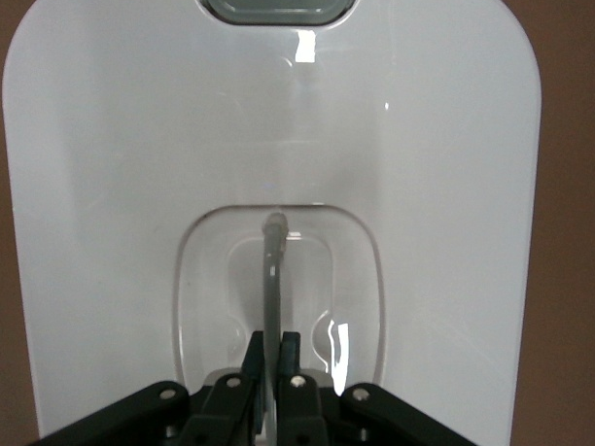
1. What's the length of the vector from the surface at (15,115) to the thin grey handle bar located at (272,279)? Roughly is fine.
136 mm.
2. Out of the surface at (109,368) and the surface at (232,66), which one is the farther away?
The surface at (109,368).
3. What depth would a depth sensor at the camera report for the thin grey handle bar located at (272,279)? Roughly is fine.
162 mm.
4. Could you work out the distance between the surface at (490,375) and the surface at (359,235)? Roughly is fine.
100 mm.
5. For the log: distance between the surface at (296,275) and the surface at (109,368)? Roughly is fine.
101 mm.
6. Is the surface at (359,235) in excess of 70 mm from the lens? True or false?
True.
